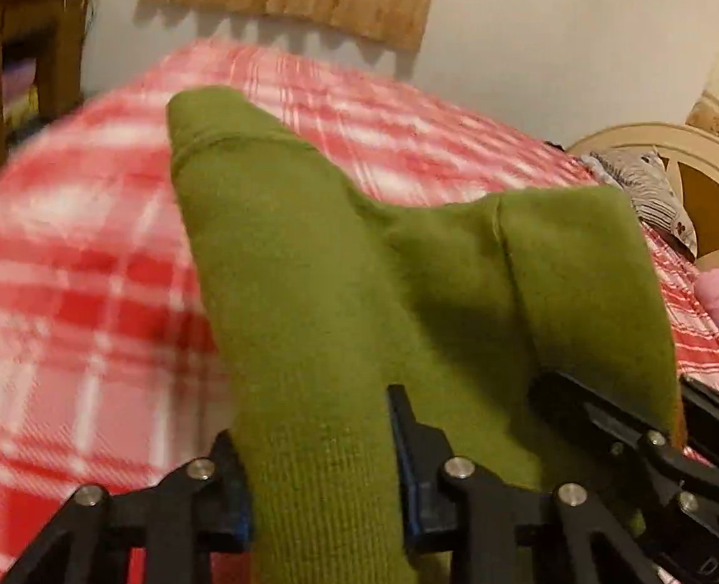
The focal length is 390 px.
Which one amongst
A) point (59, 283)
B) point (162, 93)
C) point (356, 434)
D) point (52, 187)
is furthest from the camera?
point (162, 93)

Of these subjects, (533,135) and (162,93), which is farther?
(533,135)

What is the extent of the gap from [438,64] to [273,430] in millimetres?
2357

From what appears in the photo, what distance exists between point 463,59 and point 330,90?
63.18 inches

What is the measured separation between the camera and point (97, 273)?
0.203 metres

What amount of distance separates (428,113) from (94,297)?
99.0cm

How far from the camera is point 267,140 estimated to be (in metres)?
0.126

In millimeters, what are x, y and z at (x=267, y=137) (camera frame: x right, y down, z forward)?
(-32, -55, 126)

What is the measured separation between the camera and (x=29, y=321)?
158mm

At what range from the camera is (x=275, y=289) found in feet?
0.305

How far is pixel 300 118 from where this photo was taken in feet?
1.863

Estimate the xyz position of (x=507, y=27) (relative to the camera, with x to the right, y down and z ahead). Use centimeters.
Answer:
(92.5, -158.5, 178.3)

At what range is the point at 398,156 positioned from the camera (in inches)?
22.49

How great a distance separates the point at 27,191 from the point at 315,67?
3.269 ft

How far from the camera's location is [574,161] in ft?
5.016

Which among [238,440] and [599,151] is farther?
[599,151]

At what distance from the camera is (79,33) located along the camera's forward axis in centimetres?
124.0

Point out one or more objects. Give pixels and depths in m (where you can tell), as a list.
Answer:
- small olive-green knitted garment [291, 260]: 0.098 m
- cream headboard [716, 153]
- red-and-white plaid bed cover [27, 309]: 0.162 m
- patterned pillow [647, 191]: 1.137 m
